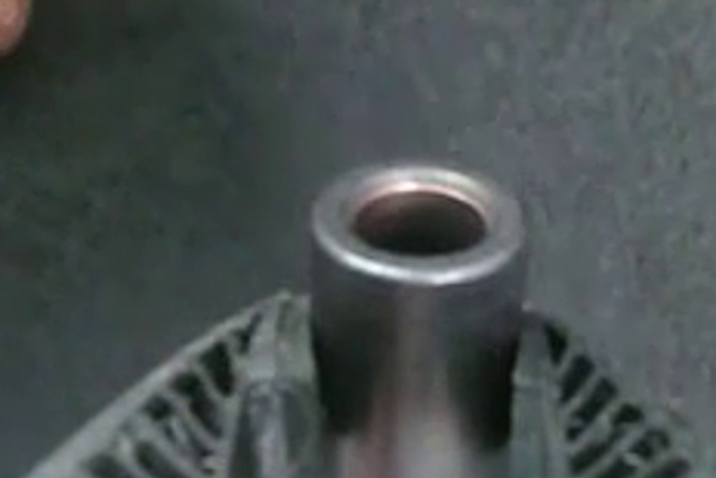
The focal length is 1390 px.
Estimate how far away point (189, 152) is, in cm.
20.5
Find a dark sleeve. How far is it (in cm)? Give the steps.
Position in the image: (415, 276)
Opposite edges: (322, 376), (510, 376)
Apparent size = 510 - 322 = 188 px
Real size: about 1.7 cm
Distance = focal length * real size / apparent size = 1390 * 1.7 / 188 = 12.6 cm
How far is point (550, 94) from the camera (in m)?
0.198
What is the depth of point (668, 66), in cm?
19.5
